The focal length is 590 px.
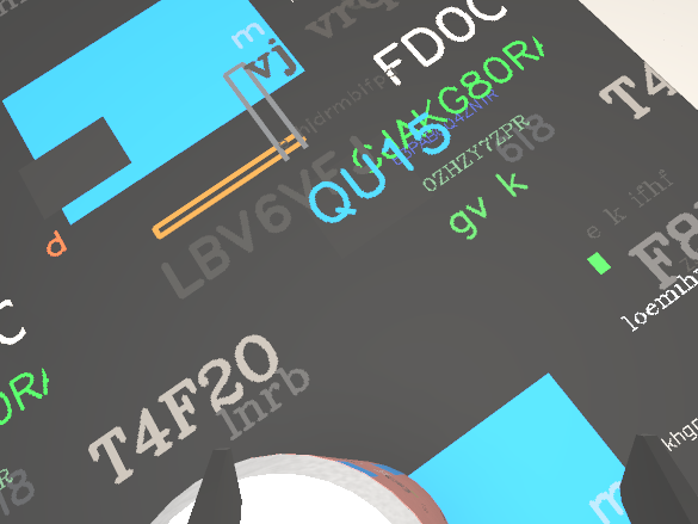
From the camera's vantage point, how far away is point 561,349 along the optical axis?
0.746 feet

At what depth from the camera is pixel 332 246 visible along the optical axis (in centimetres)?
25.7

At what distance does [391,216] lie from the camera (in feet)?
0.84

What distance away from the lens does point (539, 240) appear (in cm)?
24.3

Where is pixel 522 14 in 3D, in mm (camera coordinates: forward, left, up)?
(281, -82, 117)

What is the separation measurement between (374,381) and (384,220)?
0.229 feet

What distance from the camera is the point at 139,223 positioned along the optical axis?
27.7 centimetres

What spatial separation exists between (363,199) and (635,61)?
13.7 centimetres

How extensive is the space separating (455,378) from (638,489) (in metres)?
0.14

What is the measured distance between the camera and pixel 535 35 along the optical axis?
277 millimetres

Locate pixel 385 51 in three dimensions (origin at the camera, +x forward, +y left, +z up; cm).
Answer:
(28.7, -1.8, 10.0)

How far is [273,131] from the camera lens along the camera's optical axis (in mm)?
282

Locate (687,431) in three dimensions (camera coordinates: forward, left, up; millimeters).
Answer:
(210, -124, -62)

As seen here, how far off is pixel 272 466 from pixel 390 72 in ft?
0.69

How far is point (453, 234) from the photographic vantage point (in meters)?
0.25

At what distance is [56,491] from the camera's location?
24.1 centimetres
